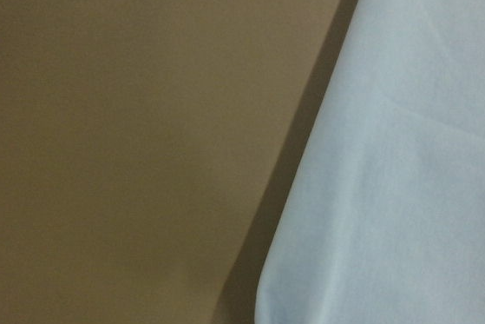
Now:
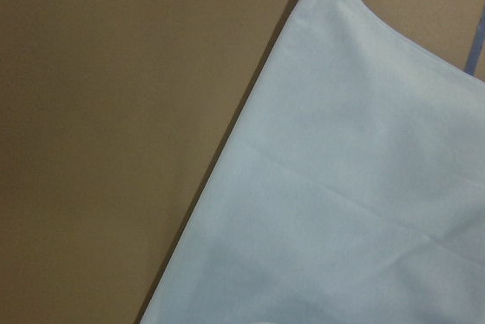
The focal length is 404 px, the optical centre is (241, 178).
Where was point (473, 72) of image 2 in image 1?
out of view
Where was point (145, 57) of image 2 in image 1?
out of view
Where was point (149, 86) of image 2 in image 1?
out of view
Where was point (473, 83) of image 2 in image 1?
out of view
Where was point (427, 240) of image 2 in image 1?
out of view
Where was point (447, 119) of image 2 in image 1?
out of view
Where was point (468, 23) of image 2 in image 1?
out of view
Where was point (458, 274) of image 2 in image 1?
out of view
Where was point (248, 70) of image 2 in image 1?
out of view
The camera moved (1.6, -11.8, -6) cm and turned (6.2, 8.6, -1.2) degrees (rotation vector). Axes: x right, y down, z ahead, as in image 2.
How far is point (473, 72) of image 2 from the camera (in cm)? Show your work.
In image 1: out of view, so can't triangulate
Estimated depth ≈ 32.2 cm
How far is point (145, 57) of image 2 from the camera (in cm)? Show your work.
In image 1: out of view, so can't triangulate
Estimated depth ≈ 25.8 cm
